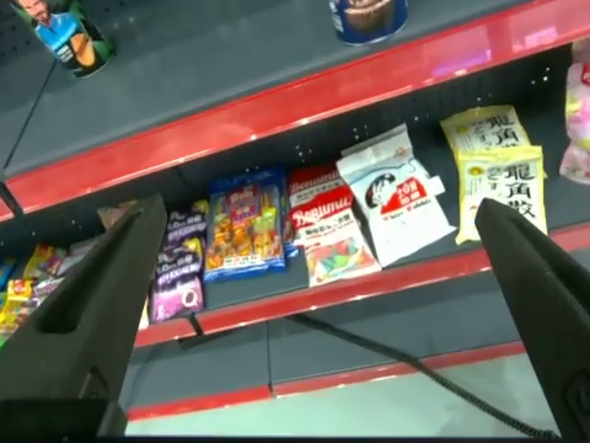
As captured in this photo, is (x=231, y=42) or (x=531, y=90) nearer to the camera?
(x=231, y=42)

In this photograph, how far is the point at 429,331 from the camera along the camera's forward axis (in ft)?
3.212

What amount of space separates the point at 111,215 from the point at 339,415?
73.2 cm

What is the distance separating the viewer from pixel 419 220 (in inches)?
26.78

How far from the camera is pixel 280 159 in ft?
2.771

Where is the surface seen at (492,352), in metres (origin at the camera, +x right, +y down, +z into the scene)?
(0.459, 0.306, 0.938)

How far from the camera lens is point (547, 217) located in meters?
0.648

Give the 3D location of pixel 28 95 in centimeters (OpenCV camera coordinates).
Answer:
(-35.8, -16.9, 54.8)

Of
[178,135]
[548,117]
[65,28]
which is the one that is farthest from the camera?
[548,117]

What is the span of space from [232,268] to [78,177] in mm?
363

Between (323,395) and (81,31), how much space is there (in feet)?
3.069

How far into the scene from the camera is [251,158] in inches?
32.99

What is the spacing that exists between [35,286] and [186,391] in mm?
462

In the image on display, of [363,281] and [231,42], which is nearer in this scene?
[231,42]

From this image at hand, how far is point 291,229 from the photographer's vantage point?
0.768 meters

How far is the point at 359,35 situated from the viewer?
0.350 m

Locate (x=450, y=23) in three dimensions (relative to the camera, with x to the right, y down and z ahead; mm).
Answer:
(128, -162, 337)

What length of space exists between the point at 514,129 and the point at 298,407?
0.815 metres

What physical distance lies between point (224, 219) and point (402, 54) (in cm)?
52.7

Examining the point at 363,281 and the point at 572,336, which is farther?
the point at 363,281

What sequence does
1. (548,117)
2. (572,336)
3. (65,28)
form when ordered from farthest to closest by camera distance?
(548,117) → (65,28) → (572,336)

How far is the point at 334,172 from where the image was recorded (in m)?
0.800

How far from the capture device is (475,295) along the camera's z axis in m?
0.990
